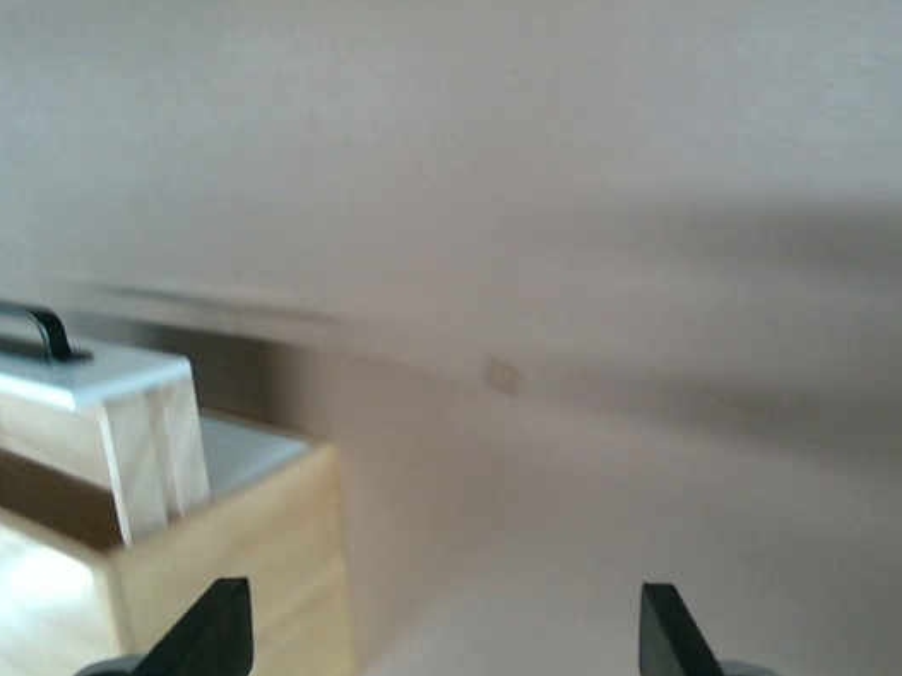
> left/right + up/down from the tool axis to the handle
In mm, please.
Jog 269 mm to the left and 45 mm up.
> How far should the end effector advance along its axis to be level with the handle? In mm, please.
Estimated 264 mm.
